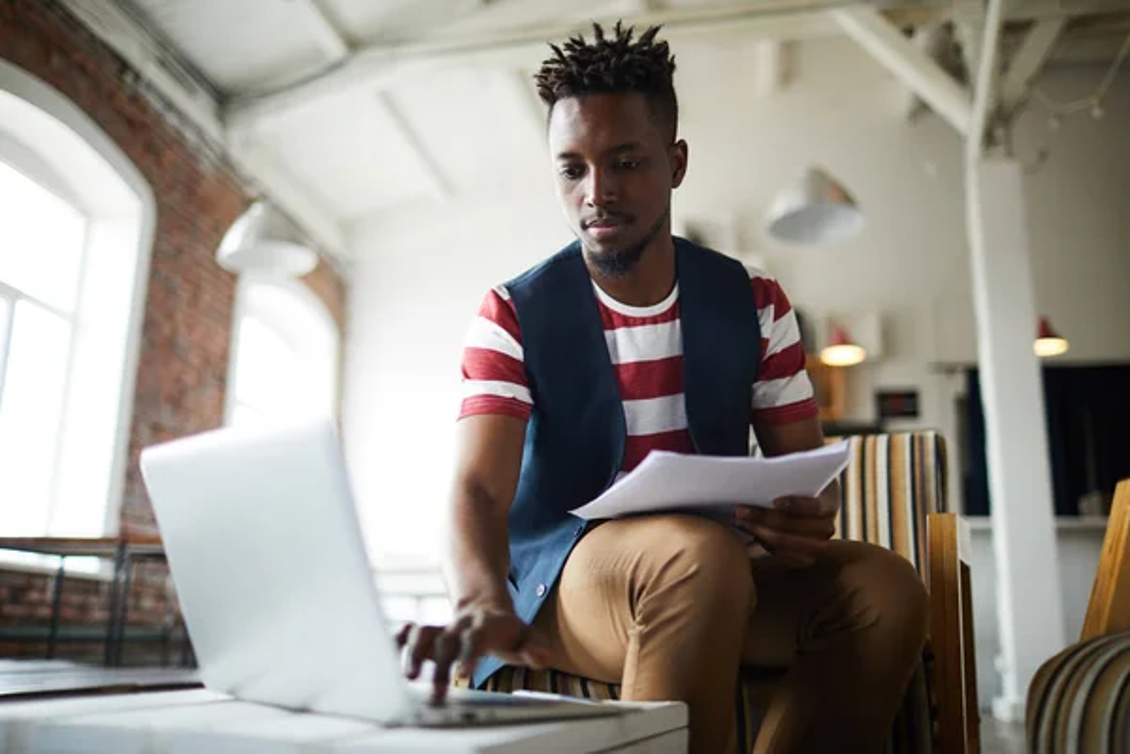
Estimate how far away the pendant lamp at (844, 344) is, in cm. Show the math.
Opposite edges: (832, 329), (864, 361)
Real size ≈ 29.9 cm
Size in pixels = √((864 − 832)² + (361 − 329)²) = 45 px
Focal length ≈ 1020 px
Distance from the camera = focal length × real size ÷ size in pixels = 1020 × 29.9 ÷ 45 = 677.7 cm
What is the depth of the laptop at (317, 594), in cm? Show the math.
Opposite edges: (142, 455), (620, 710)
Real size ≈ 41.1 cm
Size in pixels = √((620 − 142)² + (710 − 455)²) = 542 px
Distance from the camera = focal length × real size ÷ size in pixels = 1020 × 41.1 ÷ 542 = 77.3 cm
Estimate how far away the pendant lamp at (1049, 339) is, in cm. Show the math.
Opposite edges: (1045, 315), (1045, 357)
Real size ≈ 25.9 cm
Size in pixels = 357 − 315 = 42 px
Distance from the camera = focal length × real size ÷ size in pixels = 1020 × 25.9 ÷ 42 = 629.0 cm
